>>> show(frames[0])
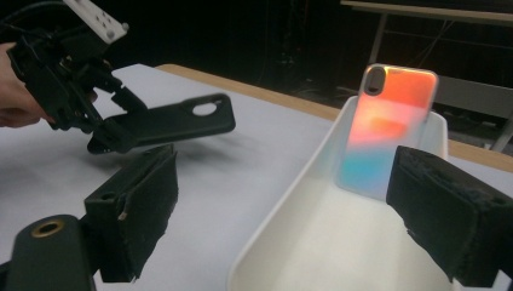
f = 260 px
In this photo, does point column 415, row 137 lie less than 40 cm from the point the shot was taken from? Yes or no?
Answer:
yes
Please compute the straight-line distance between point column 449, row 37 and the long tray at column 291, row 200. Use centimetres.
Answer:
roughly 184.8 cm
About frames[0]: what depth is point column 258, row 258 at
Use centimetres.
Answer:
roughly 15.1 cm
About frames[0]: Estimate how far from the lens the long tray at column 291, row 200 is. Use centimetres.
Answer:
roughly 17.8 cm
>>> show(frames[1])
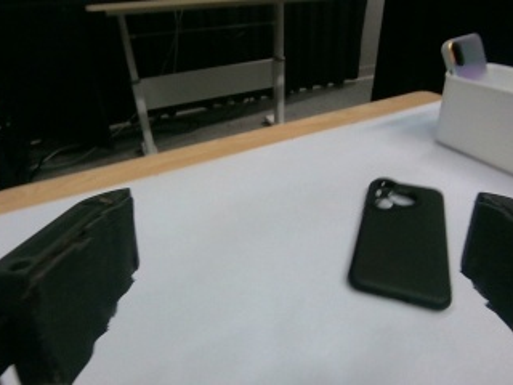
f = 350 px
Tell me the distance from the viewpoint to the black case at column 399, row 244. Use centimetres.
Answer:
roughly 30.2 cm
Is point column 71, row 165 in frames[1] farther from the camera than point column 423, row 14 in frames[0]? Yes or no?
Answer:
yes
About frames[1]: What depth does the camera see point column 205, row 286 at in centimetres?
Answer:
roughly 28.5 cm
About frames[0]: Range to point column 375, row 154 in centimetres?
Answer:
roughly 29.3 cm
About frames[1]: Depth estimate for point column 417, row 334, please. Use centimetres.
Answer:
roughly 24.0 cm
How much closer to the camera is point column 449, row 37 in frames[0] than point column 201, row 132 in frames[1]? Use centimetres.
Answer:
55.9 cm
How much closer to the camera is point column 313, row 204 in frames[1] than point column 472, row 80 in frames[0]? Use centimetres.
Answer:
120.8 cm
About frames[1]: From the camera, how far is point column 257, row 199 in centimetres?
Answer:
roughly 38.4 cm
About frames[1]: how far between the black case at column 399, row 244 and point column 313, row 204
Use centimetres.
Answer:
roughly 10.2 cm
